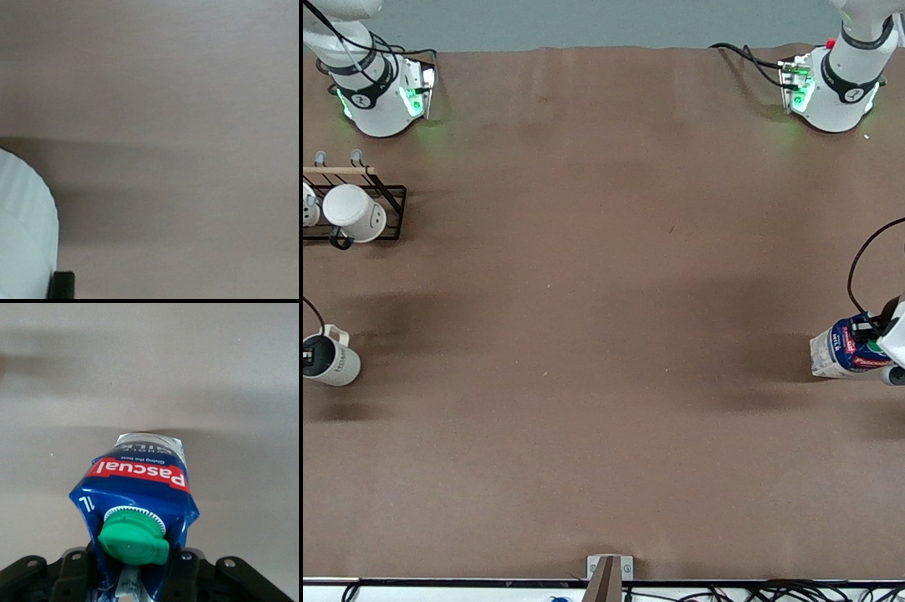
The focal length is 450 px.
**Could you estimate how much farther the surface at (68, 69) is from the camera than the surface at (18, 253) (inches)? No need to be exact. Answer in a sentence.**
The surface at (68, 69) is 2 inches farther back.

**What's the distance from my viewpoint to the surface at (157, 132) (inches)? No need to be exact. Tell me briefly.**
Depth: 8 inches.

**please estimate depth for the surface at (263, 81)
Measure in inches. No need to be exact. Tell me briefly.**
About 8 inches from the camera.

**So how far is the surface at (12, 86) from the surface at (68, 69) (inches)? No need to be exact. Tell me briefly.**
Roughly 1 inch in a straight line.

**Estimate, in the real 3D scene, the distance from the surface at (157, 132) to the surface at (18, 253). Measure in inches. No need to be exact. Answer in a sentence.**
I'd say 4 inches.

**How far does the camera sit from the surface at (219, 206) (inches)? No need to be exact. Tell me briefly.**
Looks like 9 inches.

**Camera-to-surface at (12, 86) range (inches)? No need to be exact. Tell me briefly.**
About 7 inches from the camera.

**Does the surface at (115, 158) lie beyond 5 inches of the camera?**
yes

